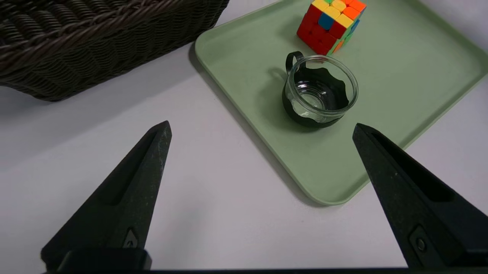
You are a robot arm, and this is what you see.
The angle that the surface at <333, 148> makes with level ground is 0 deg.
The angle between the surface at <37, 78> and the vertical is 19 deg.
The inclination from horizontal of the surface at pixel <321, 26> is 89 deg.
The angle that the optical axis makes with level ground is 64 deg.
